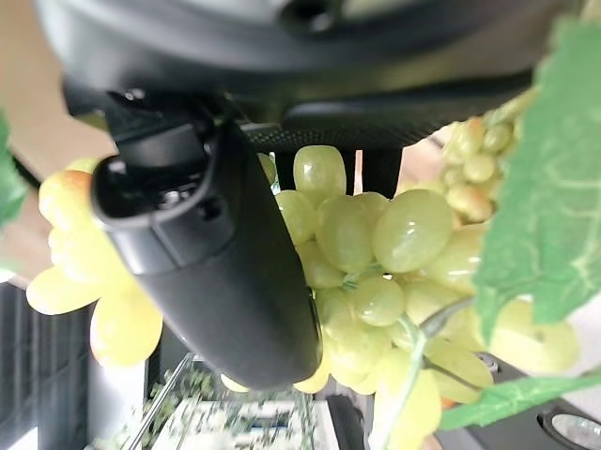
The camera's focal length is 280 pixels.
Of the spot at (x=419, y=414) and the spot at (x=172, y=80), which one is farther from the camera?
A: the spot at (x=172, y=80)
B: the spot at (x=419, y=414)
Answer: B: the spot at (x=419, y=414)
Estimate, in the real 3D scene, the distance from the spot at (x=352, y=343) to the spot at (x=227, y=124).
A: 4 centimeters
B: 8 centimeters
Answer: B: 8 centimeters
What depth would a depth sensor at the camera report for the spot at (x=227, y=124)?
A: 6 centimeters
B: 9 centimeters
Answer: A: 6 centimeters
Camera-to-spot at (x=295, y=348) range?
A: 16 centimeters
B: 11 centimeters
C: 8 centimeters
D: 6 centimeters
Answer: C: 8 centimeters
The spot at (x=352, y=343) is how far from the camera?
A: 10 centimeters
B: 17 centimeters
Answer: A: 10 centimeters
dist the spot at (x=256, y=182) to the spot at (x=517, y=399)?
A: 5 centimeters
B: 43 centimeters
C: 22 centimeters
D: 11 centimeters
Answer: D: 11 centimeters
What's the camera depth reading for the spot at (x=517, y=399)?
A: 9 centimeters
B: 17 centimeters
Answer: A: 9 centimeters
